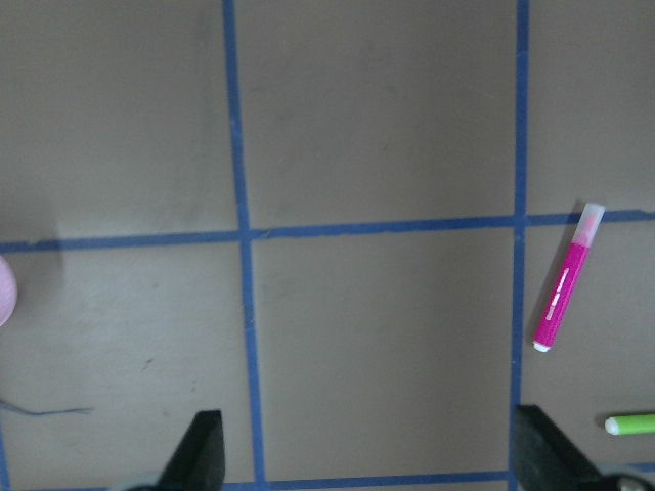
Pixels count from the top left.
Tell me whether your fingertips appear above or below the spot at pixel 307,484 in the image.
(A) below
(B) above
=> (B)
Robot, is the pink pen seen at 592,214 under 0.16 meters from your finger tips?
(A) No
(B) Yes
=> (A)
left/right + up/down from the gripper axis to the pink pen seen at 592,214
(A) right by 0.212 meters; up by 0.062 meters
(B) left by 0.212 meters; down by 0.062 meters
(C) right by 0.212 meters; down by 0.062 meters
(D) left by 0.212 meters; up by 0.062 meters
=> (A)
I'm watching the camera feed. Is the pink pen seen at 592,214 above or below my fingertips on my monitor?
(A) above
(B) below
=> (A)
